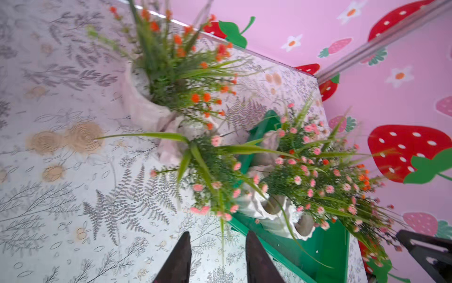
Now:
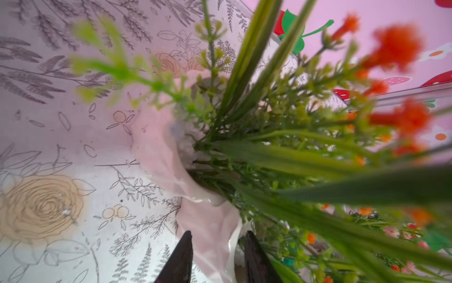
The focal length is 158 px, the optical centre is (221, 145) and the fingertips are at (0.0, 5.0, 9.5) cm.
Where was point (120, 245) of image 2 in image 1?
[125, 161]
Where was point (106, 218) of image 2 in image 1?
[115, 146]
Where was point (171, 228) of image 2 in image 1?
[156, 157]
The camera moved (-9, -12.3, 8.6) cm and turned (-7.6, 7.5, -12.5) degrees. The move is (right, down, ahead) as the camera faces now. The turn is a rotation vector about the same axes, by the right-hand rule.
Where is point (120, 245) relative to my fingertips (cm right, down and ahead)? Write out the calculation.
Match in image 1: (125, 161)
Lens distortion: small
Corrected for the turn = (125, 161) rotated by (7.6, -7.5, 12.5) degrees = (95, 115)
Parallax in y = 115 - 245 = -130 px
Pixels from centre = 115 - 145 = -30 px
Depth = (focal length × move down - pixels from centre × move ahead) / parallax = (158 × (-12.3) - (-30) × 8.6) / (-130) = (-1943.4 - (-258)) / (-130) = -1685.4 / (-130) = 13.0 cm
Right of the camera ≈ -8.4 cm
Down from the camera ≈ 7.7 cm
From the fingertips = (right, down, depth) - fingertips = (-8.4, 7.7, 13.0) - (0.0, 5.0, 9.5) = (-8.4, 2.7, 3.5) cm
Between the fingers? no
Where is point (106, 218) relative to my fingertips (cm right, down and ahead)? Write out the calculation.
Match in image 1: (115, 146)
Lens distortion: small
Corrected for the turn = (115, 146) rotated by (7.6, -7.5, 12.5) degrees = (85, 96)
Parallax in y = 96 - 218 = -122 px
Pixels from centre = 96 - 145 = -49 px
Depth = (focal length × move down - pixels from centre × move ahead) / parallax = (158 × (-12.3) - (-49) × 8.6) / (-122) = (-1943.4 - (-421.4)) / (-122) = -1522 / (-122) = 12.5 cm
Right of the camera ≈ -9.1 cm
Down from the camera ≈ 5.4 cm
From the fingertips = (right, down, depth) - fingertips = (-9.1, 5.4, 12.5) - (0.0, 5.0, 9.5) = (-9.1, 0.4, 3.0) cm
Between the fingers? no
